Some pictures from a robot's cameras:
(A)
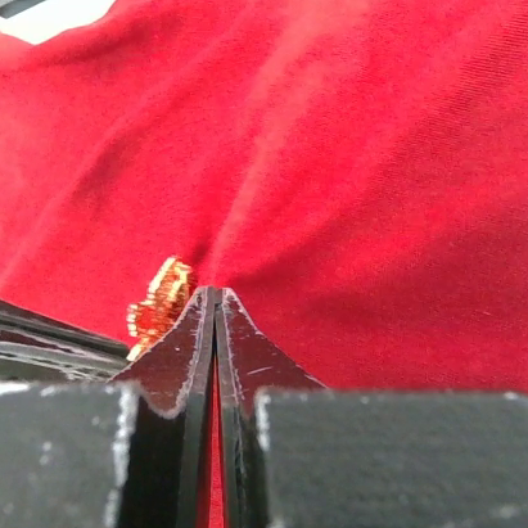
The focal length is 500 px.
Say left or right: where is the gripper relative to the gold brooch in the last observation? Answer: Right
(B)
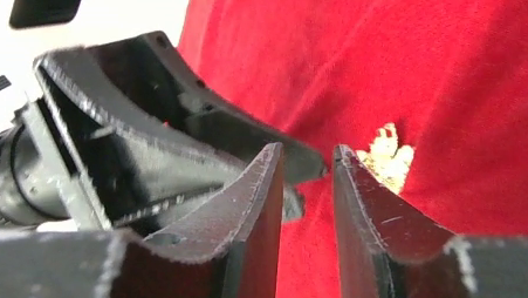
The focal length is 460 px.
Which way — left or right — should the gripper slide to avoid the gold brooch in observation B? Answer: Left
